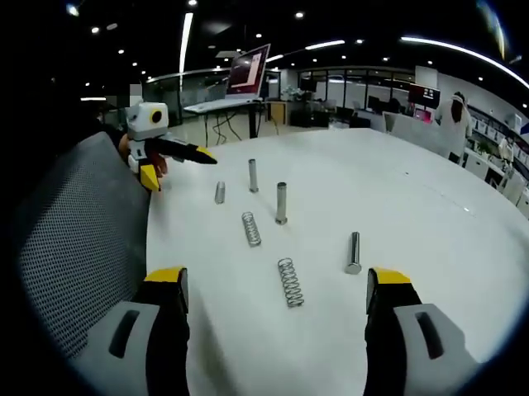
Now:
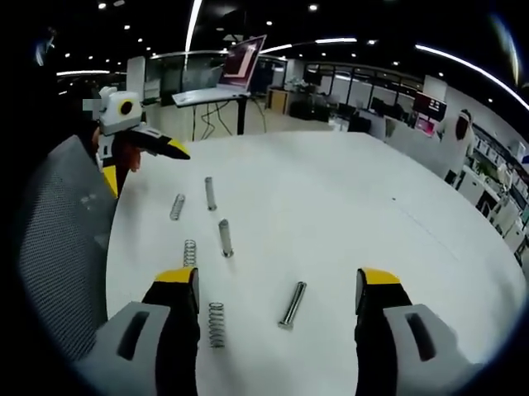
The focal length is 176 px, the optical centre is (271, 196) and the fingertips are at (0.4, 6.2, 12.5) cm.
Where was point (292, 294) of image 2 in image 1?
[349, 243]
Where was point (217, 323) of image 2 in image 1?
[291, 278]
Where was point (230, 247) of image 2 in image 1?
[284, 215]
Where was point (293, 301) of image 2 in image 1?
[353, 245]
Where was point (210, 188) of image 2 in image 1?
[253, 170]
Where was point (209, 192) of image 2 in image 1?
[252, 174]
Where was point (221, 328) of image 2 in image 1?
[295, 282]
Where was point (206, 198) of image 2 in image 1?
[248, 180]
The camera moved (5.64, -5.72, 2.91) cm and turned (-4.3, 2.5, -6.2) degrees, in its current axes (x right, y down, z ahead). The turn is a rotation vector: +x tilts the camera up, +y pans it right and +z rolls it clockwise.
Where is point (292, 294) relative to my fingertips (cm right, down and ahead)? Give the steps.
In image 1: (349, 243)
Lens distortion: too large to triangulate
Depth by eye ≈ 17.6 cm
Right of the camera ≈ 2.4 cm
Down from the camera ≈ 11.3 cm
From the fingertips = (right, down, depth) − fingertips = (2.4, 11.3, 17.6) − (0.4, 6.2, 12.5) = (2.0, 5.1, 5.1) cm
Between the fingers? no
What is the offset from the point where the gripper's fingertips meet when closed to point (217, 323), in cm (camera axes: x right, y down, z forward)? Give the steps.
In image 1: (291, 278)
Lens distortion: too large to triangulate
Depth by eye ≈ 13.8 cm
Right of the camera ≈ -5.4 cm
Down from the camera ≈ 13.1 cm
From the fingertips = (right, down, depth) − fingertips = (-5.4, 13.1, 13.8) − (0.4, 6.2, 12.5) = (-5.8, 6.9, 1.3) cm
Between the fingers? no
